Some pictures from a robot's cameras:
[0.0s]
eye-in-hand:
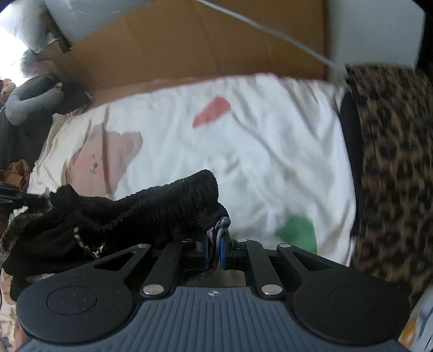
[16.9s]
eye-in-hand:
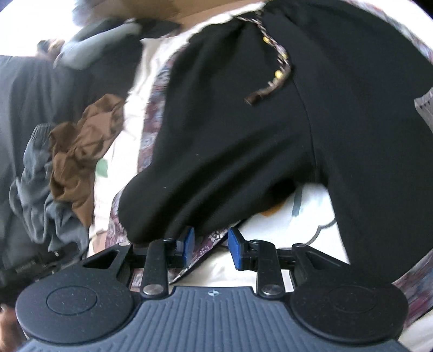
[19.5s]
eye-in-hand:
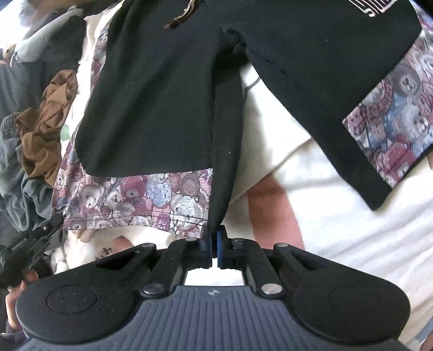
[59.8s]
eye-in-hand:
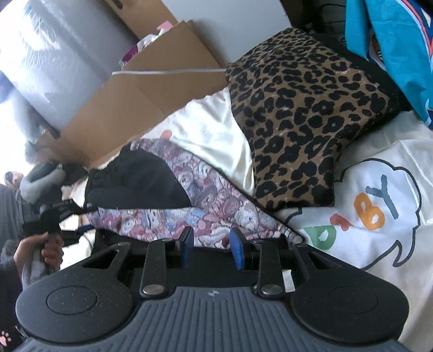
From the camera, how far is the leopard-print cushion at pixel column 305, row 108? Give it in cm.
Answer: About 22.4 cm.
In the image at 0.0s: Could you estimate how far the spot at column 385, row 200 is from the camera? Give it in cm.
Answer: About 14.2 cm.
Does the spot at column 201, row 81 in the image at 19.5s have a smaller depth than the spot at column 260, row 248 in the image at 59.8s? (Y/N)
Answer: N.
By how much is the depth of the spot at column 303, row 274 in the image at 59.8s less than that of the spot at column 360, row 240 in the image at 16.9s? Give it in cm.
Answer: 8.1 cm.
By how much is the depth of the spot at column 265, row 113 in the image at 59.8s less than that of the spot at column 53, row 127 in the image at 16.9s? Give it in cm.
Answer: 12.6 cm.
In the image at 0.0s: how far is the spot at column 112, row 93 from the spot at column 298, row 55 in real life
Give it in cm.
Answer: About 55.6 cm.
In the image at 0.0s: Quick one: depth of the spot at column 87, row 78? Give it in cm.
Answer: About 58.5 cm.
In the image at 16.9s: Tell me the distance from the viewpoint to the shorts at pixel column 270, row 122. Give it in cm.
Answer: About 22.4 cm.
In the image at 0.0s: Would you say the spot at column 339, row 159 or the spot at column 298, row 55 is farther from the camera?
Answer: The spot at column 298, row 55.
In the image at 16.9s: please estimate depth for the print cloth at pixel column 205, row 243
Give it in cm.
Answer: About 22.7 cm.
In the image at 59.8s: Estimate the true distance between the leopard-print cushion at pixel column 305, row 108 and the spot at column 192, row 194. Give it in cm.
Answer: About 20.7 cm.
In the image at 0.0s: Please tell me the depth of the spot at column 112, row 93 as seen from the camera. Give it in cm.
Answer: About 55.4 cm.
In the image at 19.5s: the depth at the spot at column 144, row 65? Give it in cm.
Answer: About 22.6 cm.
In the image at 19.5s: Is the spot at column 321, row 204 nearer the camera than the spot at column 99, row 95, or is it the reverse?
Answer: The spot at column 321, row 204.
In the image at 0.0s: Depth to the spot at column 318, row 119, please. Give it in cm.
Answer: About 25.5 cm.
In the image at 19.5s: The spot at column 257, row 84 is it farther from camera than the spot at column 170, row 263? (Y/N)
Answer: Y.
